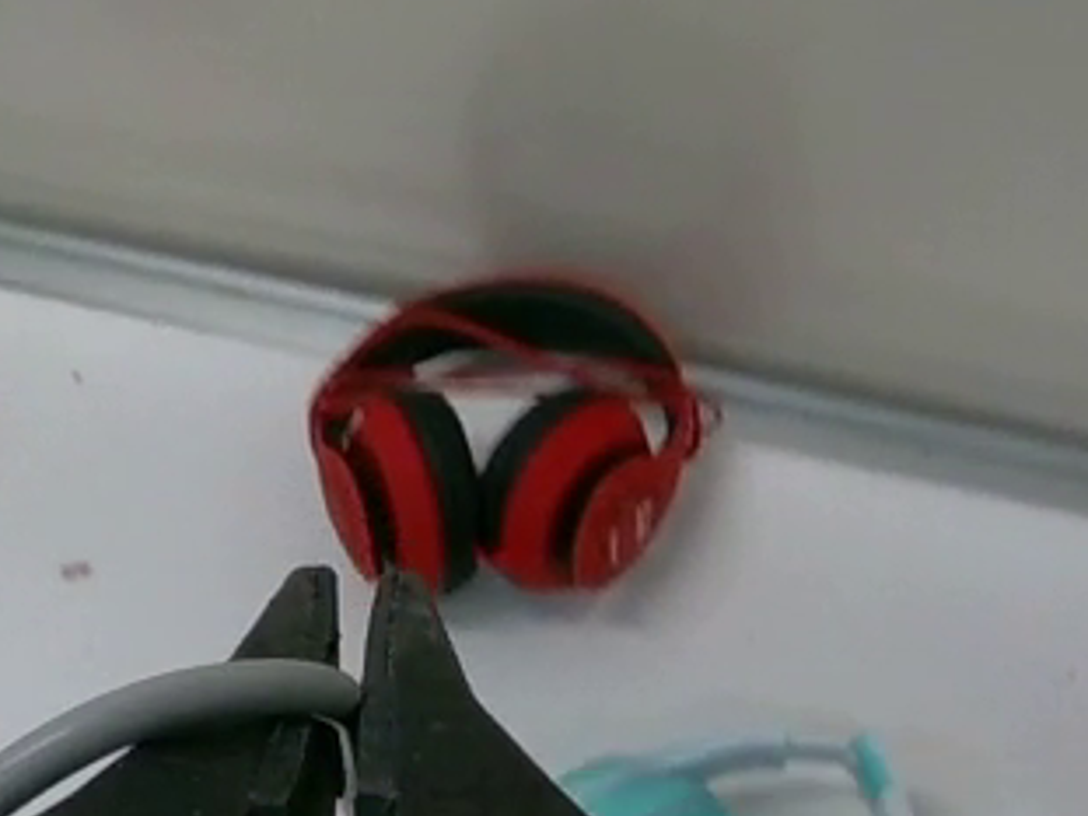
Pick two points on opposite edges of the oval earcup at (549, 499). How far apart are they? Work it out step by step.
Actual span ≈ 8.4 cm
Opposite edges: (511, 581), (599, 394)
Apparent span = sqrt((599 - 511)^2 + (581 - 394)^2) = 207 px
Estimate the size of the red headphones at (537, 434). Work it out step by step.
Actual span ≈ 16.7 cm
Opposite edges: (313, 434), (701, 434)
Apparent span = 701 - 313 = 388 px
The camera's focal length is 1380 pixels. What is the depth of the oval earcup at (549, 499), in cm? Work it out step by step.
Depth = focal length * actual span / apparent span = 1380 * 8.4 / 207 = 56.0 cm
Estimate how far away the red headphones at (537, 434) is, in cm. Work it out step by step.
Depth = focal length * actual span / apparent span = 1380 * 16.7 / 388 = 59.4 cm
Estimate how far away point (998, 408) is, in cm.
62.3
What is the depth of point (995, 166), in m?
0.510
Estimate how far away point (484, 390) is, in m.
0.586
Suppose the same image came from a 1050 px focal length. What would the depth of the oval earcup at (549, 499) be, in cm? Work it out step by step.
Depth = focal length * actual span / apparent span = 1050 * 8.4 / 207 = 42.6 cm
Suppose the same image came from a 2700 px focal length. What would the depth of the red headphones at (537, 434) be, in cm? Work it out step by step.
Depth = focal length * actual span / apparent span = 2700 * 16.7 / 388 = 116.2 cm
